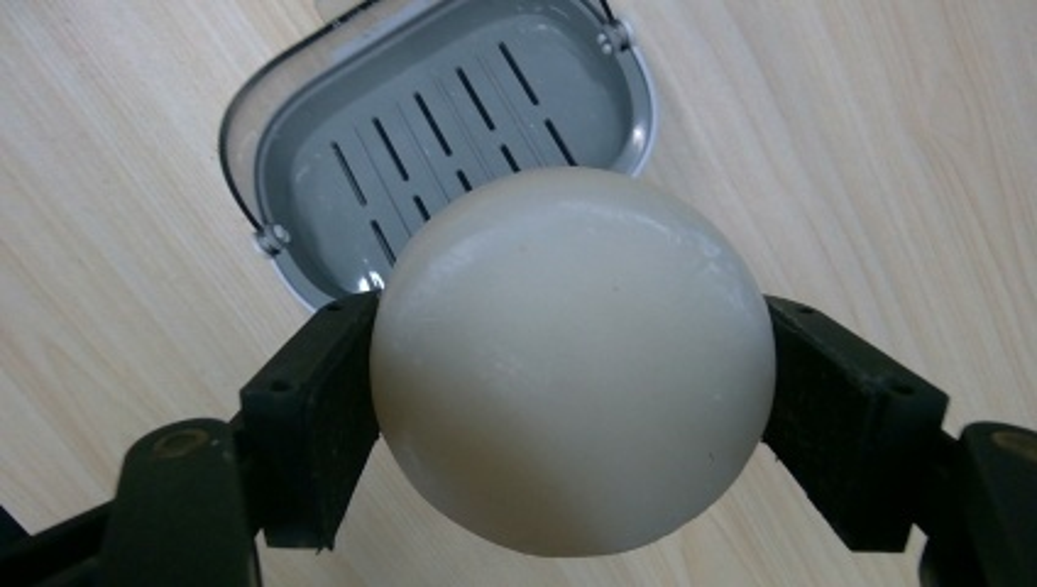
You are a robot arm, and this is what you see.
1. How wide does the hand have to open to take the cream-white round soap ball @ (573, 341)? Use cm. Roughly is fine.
~6 centimetres
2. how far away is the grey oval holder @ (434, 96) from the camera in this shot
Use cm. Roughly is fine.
~18 centimetres
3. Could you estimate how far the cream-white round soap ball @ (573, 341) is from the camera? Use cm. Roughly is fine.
~8 centimetres
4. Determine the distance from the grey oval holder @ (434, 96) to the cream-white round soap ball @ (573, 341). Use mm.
~132 millimetres
